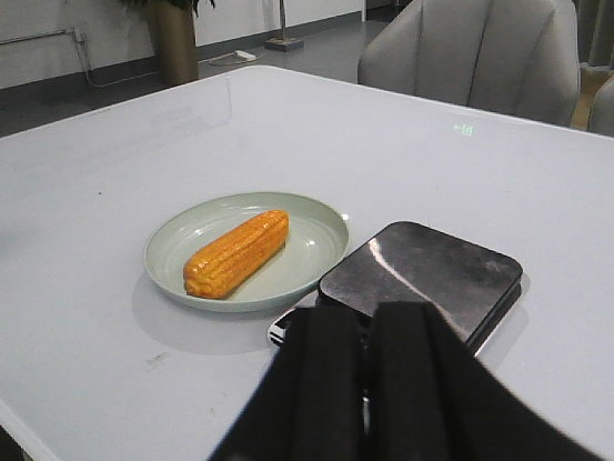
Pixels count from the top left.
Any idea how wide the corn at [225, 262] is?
4.5 centimeters

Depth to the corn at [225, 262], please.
48.1 centimeters

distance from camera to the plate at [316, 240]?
56.9 centimeters

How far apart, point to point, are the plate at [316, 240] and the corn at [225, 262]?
11.6 centimeters

